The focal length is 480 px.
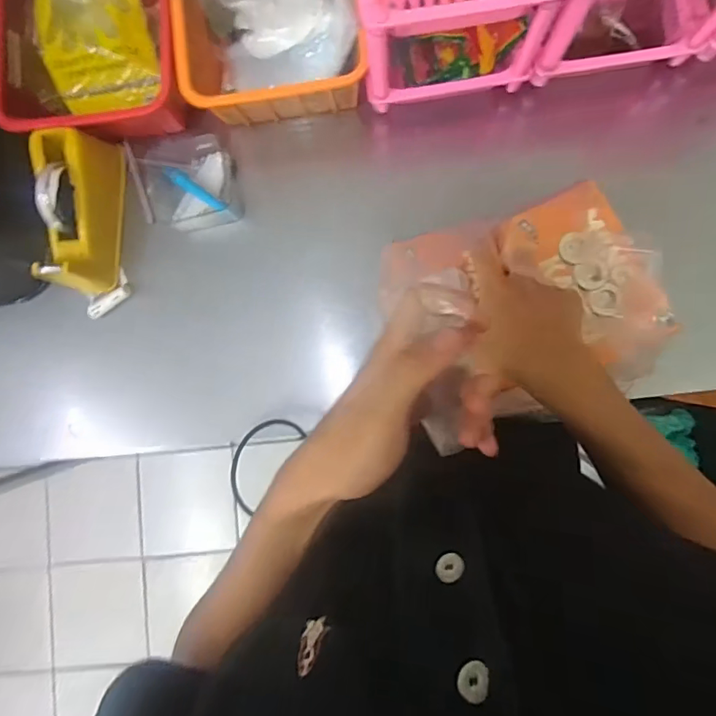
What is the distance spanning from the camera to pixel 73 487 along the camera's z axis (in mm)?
1675

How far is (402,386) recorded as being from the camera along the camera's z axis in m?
0.249

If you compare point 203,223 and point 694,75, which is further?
point 694,75

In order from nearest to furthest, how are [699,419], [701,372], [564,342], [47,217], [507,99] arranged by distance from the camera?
[564,342] < [47,217] < [507,99] < [701,372] < [699,419]

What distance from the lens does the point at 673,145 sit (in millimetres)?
804

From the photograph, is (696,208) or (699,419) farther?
(699,419)

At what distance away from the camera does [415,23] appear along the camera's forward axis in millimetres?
440

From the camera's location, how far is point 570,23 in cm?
47.6

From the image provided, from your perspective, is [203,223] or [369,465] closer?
[369,465]

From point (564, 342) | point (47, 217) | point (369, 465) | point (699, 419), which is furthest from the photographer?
point (699, 419)

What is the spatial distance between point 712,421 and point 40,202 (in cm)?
126.8

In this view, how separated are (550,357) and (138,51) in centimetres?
62.7

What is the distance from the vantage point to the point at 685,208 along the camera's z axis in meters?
0.841

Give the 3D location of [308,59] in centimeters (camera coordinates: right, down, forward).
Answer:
(-6.6, -40.1, 59.6)

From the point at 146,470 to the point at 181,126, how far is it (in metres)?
1.233

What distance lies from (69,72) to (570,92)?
66.9cm

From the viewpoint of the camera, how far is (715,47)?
54.0cm

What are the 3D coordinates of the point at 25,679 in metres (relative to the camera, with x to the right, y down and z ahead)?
(-1.263, 1.197, 1.981)

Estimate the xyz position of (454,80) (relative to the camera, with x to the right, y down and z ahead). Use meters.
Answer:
(0.121, -0.351, 0.563)

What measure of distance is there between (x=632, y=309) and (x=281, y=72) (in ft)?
1.718

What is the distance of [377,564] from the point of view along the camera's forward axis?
0.866 feet

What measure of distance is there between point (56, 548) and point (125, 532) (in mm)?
208

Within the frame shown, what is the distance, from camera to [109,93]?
1.959ft
